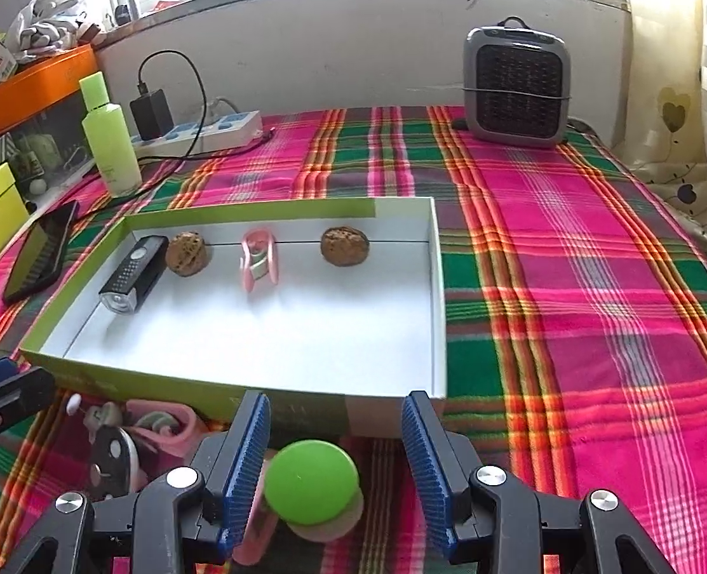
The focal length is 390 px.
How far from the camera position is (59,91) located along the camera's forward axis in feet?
1.42

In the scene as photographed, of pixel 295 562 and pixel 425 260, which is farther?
pixel 425 260

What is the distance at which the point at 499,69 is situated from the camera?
1.110 ft

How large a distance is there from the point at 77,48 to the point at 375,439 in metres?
0.72

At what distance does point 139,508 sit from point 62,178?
0.68m

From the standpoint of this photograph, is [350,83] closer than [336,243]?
No

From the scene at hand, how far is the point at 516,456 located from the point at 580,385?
0.178 feet

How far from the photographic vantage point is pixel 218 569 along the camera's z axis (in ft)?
0.39

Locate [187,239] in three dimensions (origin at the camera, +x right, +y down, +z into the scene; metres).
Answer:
(-0.112, -0.033, 0.247)

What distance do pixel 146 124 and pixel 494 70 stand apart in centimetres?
44.6

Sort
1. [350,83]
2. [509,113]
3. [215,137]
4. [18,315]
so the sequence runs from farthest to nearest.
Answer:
[350,83] → [215,137] → [509,113] → [18,315]

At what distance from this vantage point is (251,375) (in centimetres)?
19.4

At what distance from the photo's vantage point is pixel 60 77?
1.388 ft

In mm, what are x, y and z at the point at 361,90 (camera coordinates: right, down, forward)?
(16, -321, 581)

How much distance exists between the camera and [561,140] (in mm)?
371

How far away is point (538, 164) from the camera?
0.36m

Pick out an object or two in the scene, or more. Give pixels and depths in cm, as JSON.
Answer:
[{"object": "green disc", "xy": [313, 473], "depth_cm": 12.4}]

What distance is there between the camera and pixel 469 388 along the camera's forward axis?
0.582 ft
